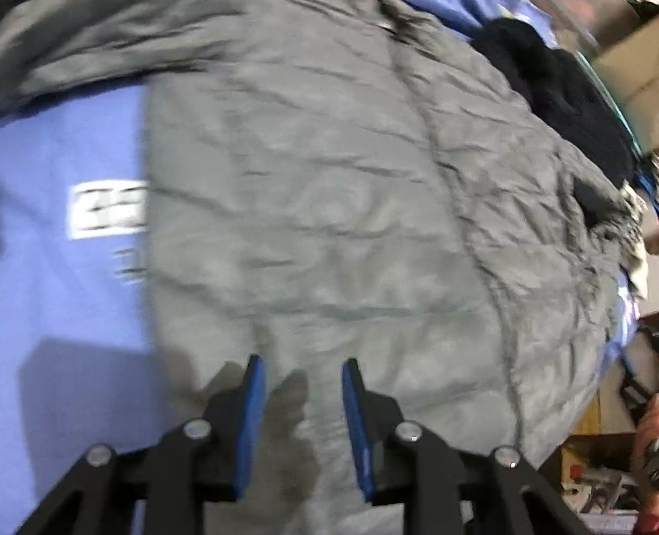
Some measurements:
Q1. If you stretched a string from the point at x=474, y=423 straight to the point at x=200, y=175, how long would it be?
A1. Looks like 21.6cm.

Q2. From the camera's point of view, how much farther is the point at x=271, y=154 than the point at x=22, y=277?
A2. The point at x=271, y=154 is 7.1cm farther back.

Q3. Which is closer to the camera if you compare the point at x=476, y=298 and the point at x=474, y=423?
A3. I'd say the point at x=474, y=423.

